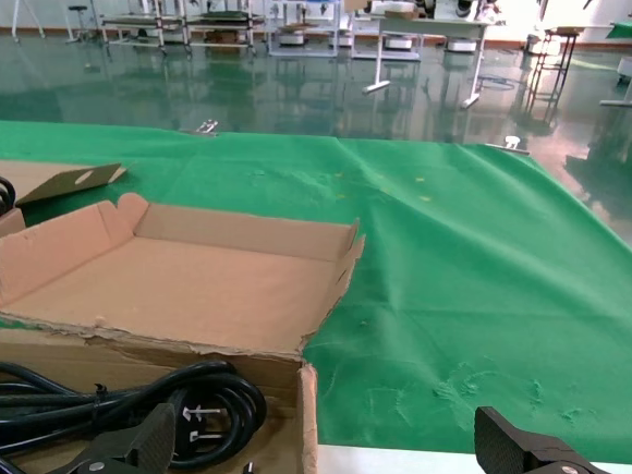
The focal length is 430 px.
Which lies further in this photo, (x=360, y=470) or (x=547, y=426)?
(x=547, y=426)

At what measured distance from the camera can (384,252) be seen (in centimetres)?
43.3

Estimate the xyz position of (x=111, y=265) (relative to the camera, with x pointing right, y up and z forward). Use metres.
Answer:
(-0.185, -0.026, 0.383)

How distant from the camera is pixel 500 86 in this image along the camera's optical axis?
3.597 meters

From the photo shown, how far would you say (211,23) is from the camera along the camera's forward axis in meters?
4.844

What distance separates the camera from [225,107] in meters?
3.289

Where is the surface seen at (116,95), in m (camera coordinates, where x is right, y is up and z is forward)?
(-1.670, 1.183, 3.535)

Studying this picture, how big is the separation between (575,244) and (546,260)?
0.053 metres

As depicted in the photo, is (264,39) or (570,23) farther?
(264,39)

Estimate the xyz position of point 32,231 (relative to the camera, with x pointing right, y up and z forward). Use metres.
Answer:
(-0.230, 0.004, 0.340)

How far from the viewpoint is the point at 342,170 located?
2.000 ft

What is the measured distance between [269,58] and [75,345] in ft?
15.431

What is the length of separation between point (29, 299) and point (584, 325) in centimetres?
43.5

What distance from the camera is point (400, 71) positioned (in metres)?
4.024

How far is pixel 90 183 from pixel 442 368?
0.447m

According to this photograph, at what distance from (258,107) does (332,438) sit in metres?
3.253

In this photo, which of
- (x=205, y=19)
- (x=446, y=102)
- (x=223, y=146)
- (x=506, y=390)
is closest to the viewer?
(x=506, y=390)

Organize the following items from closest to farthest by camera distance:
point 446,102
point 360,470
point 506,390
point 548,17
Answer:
point 360,470 → point 506,390 → point 446,102 → point 548,17

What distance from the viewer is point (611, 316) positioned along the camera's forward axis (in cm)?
35.1

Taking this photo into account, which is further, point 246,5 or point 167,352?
point 246,5

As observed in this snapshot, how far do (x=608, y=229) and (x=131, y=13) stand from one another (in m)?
5.841

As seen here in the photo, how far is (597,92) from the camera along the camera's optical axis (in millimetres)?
3512

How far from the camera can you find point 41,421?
23.6cm
